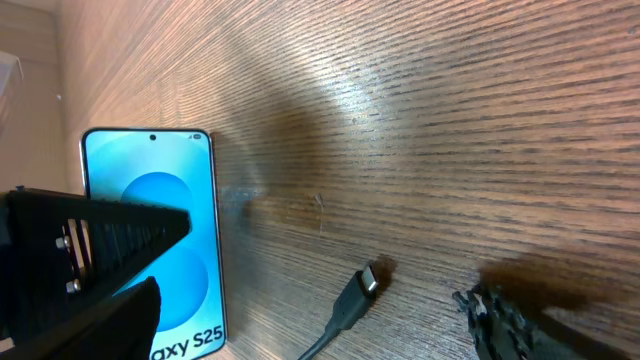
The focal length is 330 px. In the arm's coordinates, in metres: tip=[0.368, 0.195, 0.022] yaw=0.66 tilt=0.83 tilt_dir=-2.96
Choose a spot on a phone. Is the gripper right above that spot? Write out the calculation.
Phone: at (147, 165)
Going straight down, the gripper lands at: (384, 267)
Gap right in the picture ≈ -0.126 m
Gap up in the picture ≈ 0.035 m
Picture right, in the arm's axes = (cos(yaw), sin(yaw)) = (cos(0.66), sin(0.66)) = (0.790, 0.613)
Picture up, in the arm's axes = (-sin(yaw), cos(yaw)) = (-0.613, 0.790)
Move = gap right × picture right + gap up × picture up = -0.126 × (0.790, 0.613) + 0.035 × (-0.613, 0.790) = (-0.121, -0.050) m
Target = tip + move = (0.368, 0.195) + (-0.121, -0.050) = (0.247, 0.145) m
Distance to move = √((-0.121)² + (-0.050)²) = 0.131 m
Lined up (within 0.02 m)? 0.131 ≥ 0.02, so no
